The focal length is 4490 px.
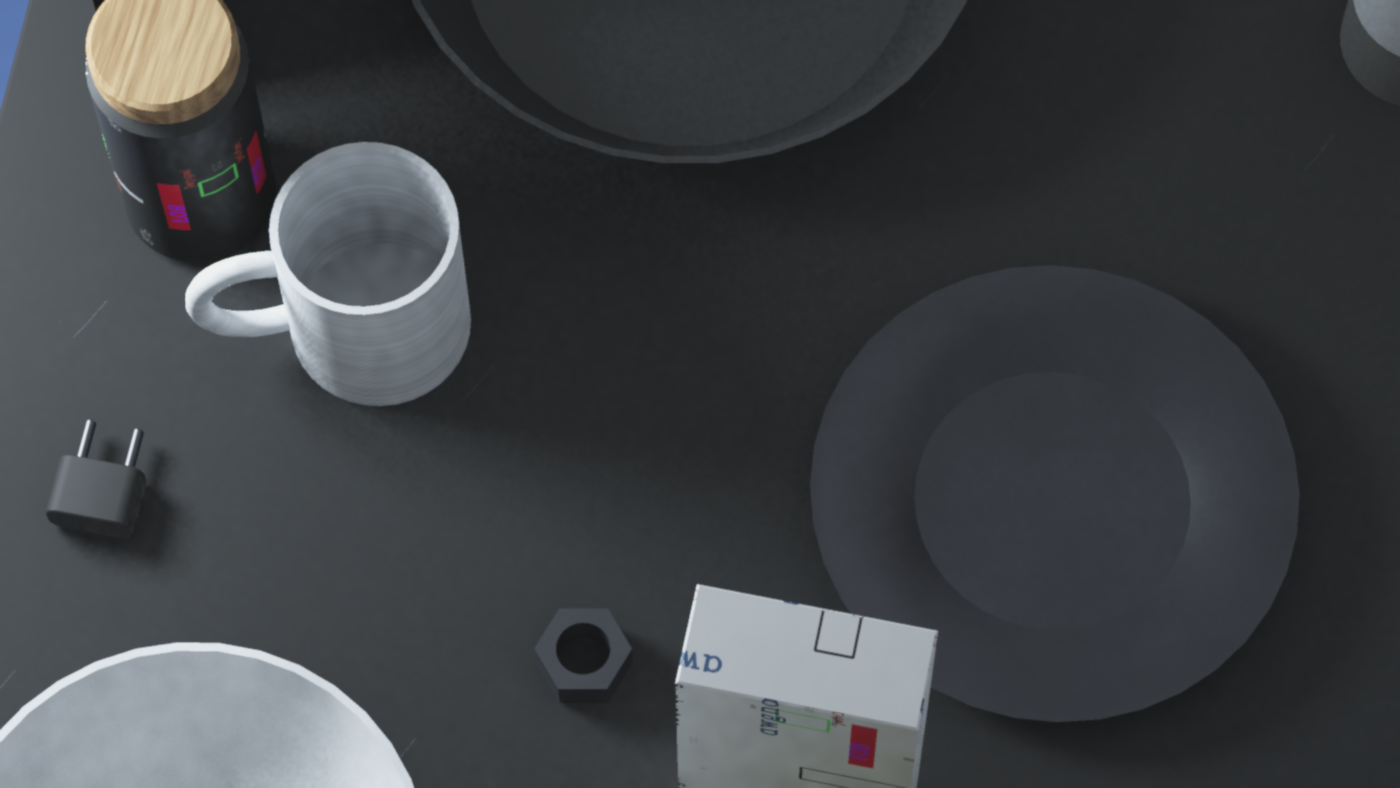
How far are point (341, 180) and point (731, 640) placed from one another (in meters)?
0.291

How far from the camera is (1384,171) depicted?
1.792m

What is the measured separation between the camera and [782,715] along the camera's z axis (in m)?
1.534

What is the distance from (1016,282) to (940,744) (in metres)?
0.188

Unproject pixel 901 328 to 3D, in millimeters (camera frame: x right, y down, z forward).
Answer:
(79, -26, 1751)

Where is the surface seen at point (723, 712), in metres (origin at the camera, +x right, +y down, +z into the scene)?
(0.008, 0.109, 1.544)

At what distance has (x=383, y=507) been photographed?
173.9 centimetres

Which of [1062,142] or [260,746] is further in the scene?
[1062,142]

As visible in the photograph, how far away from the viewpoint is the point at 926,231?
1.783 m

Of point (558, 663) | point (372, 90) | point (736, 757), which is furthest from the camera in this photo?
point (372, 90)

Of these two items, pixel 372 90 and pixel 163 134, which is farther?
pixel 372 90

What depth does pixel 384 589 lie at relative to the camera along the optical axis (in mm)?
1727

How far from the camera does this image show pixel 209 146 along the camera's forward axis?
1683mm

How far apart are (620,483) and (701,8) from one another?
20.7 centimetres

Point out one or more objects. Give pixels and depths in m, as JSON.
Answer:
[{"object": "mug", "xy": [357, 256], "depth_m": 1.775}, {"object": "plate", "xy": [1057, 491], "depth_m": 1.736}]

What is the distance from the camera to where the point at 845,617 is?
1.533 meters

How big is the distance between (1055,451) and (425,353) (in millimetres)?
247

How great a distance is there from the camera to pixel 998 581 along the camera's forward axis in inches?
67.82
